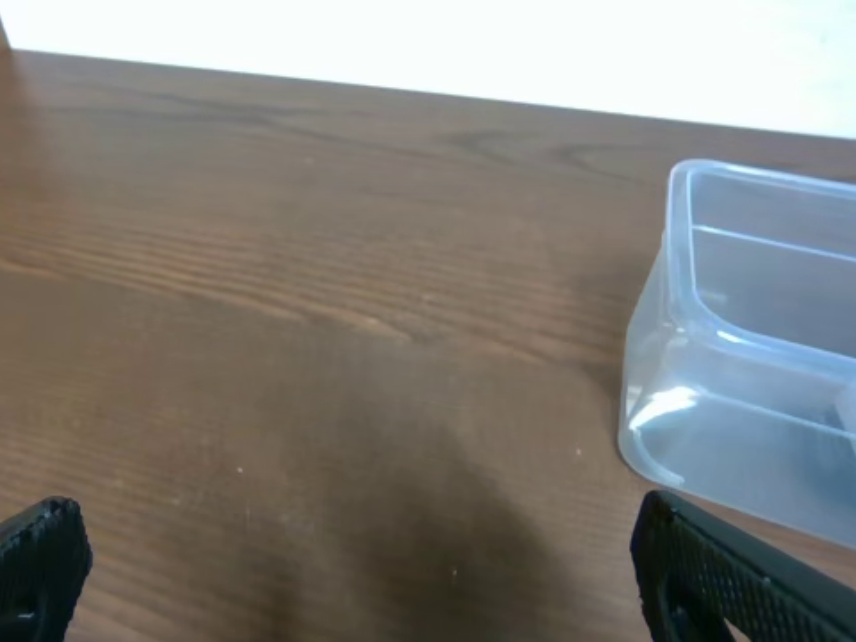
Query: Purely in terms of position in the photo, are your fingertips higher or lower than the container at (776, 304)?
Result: lower
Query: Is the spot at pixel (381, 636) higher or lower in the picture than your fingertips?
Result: lower
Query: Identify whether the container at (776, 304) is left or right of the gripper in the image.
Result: right
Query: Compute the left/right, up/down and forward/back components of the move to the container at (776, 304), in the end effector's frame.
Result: right by 9.0 inches, down by 2.1 inches, forward by 8.2 inches
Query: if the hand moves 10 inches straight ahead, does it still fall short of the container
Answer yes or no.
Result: no
